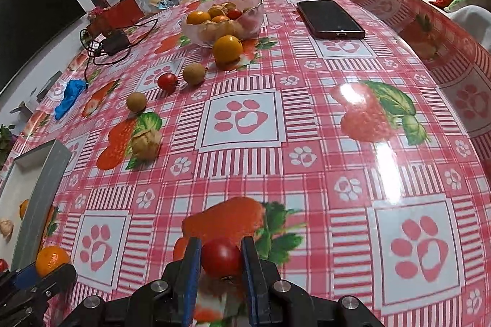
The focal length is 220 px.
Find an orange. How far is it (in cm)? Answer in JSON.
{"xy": [228, 49], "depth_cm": 22.2}
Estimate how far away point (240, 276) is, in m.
0.125
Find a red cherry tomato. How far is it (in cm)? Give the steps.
Pixel: (221, 256)
Edges: (219, 239), (222, 279)
Size in the image = sqrt((222 - 219)^2 + (279 - 239)^2) = 40 px
Real size: about 2.1 cm
Distance from the camera = focal length * real size / size in the image = 220 * 2.1 / 40 = 11.6 cm
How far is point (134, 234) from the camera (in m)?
0.167
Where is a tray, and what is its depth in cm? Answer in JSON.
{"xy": [45, 188], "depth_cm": 22.5}
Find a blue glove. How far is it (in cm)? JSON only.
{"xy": [70, 97], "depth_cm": 37.2}
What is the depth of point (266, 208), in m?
0.144
